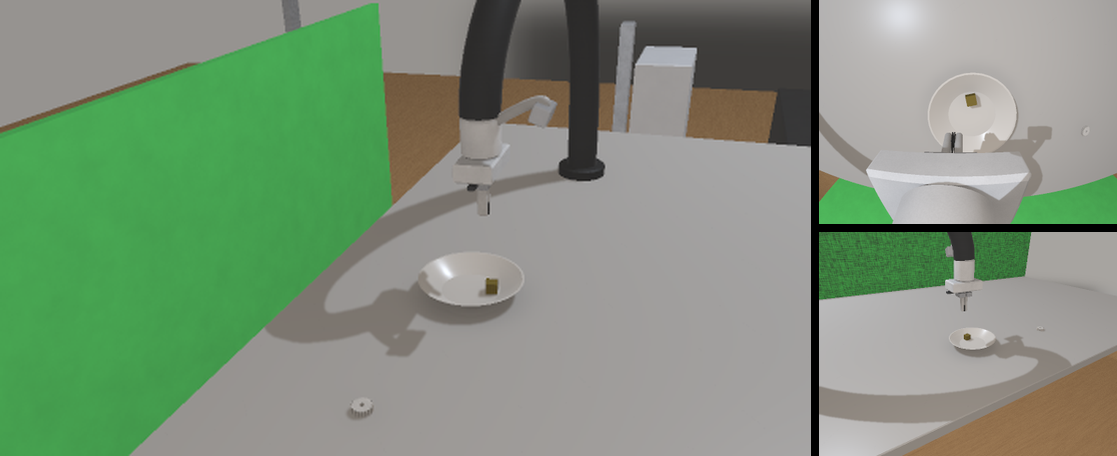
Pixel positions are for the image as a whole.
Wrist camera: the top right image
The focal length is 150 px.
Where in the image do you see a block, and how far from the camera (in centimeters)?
(971, 99), 24.2 centimeters

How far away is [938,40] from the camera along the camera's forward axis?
230 mm

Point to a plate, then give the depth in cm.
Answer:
[974, 121], 27.2 cm

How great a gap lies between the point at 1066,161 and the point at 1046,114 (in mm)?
161

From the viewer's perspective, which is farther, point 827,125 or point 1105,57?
point 827,125

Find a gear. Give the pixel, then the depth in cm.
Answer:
(1084,131), 28.0 cm

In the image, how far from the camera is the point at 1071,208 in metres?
0.51

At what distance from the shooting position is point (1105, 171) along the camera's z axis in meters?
0.35

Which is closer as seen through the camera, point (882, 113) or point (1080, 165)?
point (882, 113)

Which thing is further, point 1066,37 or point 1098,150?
point 1098,150

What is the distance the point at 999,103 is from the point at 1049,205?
66.6 centimetres

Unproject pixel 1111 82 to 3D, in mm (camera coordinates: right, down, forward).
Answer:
(369, -78, 251)

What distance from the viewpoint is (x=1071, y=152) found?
308 millimetres

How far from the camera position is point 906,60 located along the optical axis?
0.782 feet

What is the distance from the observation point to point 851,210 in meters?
0.44

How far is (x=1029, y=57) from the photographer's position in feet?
0.79

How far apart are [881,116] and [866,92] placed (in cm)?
6.0

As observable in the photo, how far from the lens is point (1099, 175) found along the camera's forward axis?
13.75 inches

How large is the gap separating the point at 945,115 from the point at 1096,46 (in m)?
0.37

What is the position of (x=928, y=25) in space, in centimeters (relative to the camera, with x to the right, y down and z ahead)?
(-6.6, -14.9, 22.1)
